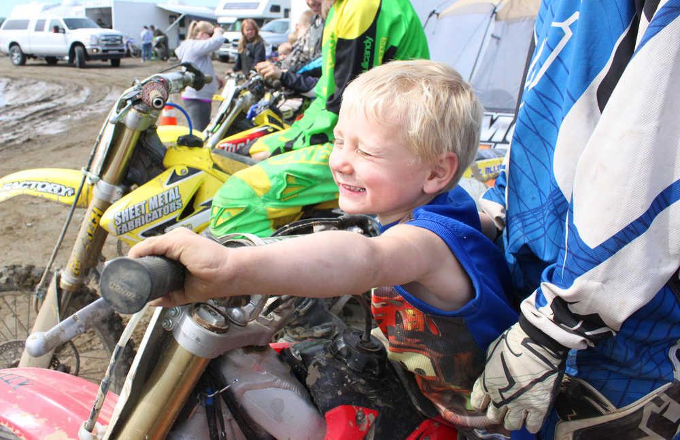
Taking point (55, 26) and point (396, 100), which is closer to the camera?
point (396, 100)

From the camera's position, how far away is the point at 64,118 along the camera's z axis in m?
10.6

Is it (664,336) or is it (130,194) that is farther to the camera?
(130,194)

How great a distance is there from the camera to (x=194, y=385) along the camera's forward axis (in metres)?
1.17

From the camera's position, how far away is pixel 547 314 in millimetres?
1055

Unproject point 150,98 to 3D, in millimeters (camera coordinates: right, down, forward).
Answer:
(-1003, -641, 2586)

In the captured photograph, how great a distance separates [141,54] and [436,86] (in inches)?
1157

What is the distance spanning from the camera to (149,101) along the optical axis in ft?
8.50

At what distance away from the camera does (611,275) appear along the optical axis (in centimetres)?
97

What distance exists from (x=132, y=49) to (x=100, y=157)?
27003 mm

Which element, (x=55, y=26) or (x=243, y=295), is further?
(x=55, y=26)

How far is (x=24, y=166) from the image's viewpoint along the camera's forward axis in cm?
693

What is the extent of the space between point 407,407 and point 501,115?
6.10 m

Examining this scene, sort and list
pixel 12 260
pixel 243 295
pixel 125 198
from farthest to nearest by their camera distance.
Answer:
1. pixel 12 260
2. pixel 125 198
3. pixel 243 295

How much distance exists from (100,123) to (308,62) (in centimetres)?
722

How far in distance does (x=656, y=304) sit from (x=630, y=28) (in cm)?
59

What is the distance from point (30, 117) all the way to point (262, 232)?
33.6 feet

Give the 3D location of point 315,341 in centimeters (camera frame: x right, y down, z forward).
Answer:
(-8, 38, 152)

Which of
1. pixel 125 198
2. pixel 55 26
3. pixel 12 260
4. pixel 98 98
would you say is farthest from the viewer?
pixel 55 26

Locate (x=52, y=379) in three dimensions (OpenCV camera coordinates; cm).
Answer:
(-88, 49, 150)

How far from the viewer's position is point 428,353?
1.20 m

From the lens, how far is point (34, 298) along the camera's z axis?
281cm

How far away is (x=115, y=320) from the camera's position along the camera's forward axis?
2.72 meters
